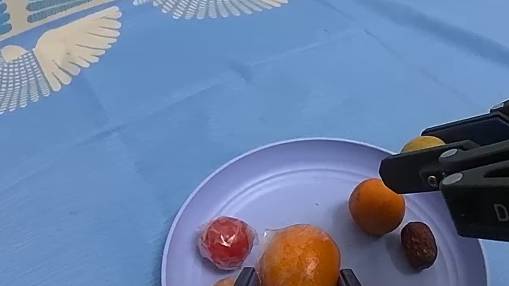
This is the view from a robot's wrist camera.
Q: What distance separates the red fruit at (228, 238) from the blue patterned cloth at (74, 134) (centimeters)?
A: Around 21.0 centimeters.
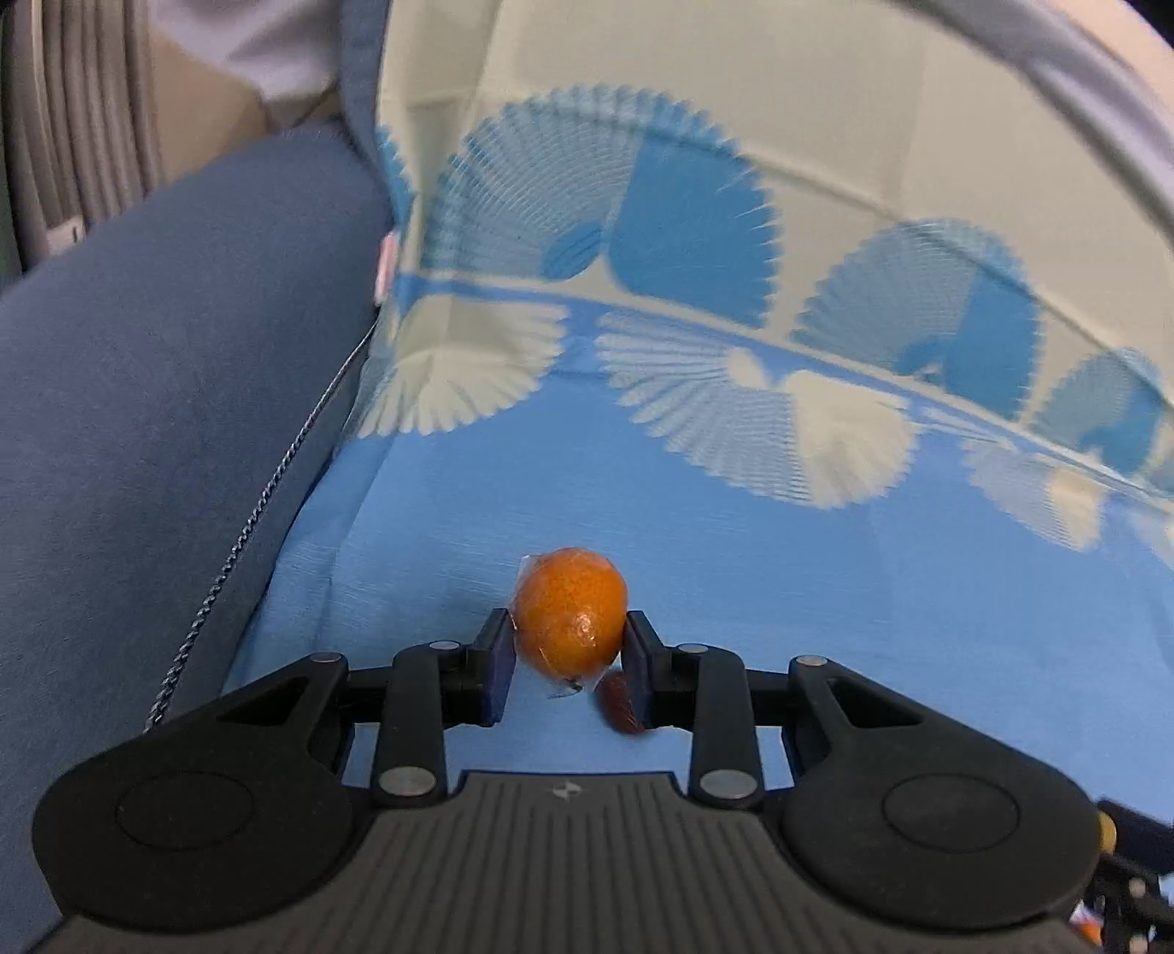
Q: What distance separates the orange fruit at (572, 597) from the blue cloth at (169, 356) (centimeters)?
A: Around 19.6 centimeters.
